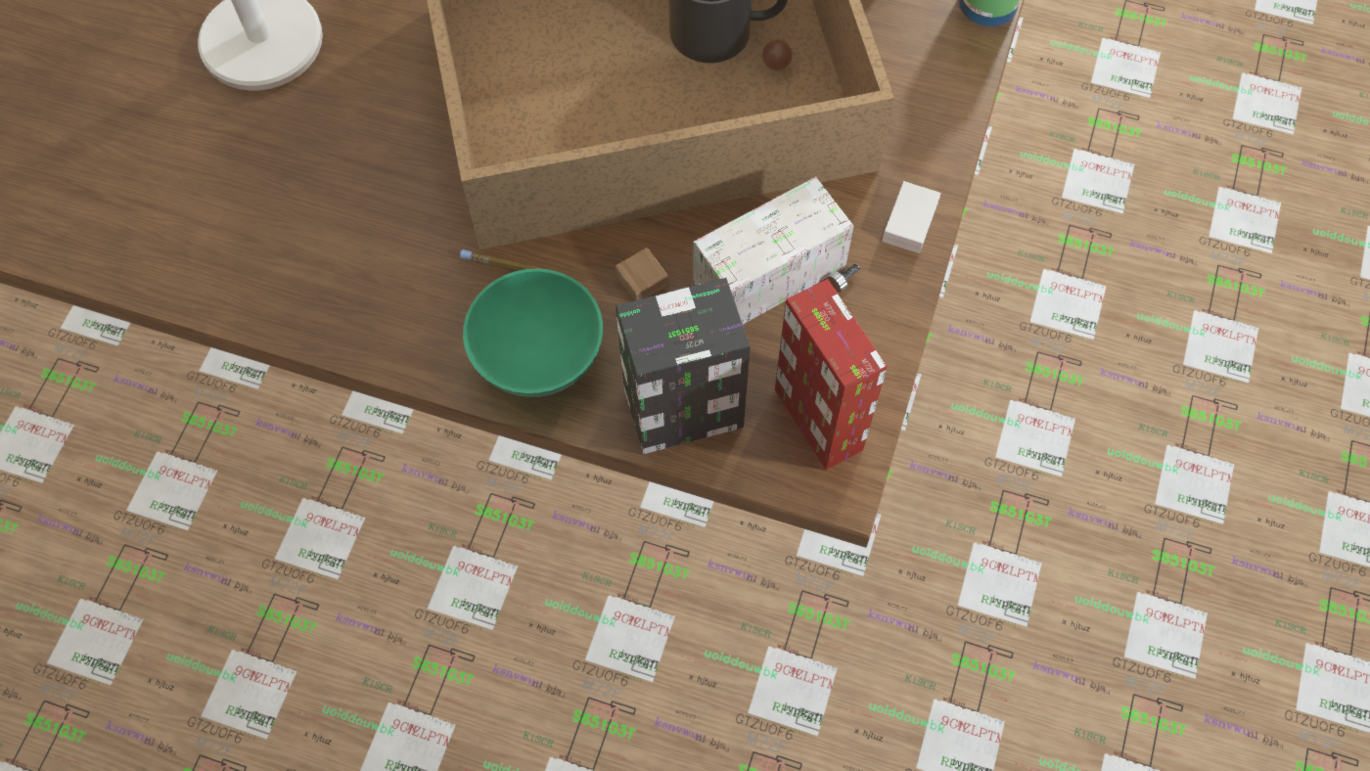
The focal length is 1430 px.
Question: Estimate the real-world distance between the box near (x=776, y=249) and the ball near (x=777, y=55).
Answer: around 0.8 feet

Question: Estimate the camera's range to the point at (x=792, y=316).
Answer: around 3.8 feet

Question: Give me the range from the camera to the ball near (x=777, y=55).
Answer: around 4.7 feet

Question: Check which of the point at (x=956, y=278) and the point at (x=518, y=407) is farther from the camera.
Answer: the point at (x=956, y=278)

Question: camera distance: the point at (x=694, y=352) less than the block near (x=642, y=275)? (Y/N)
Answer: Y

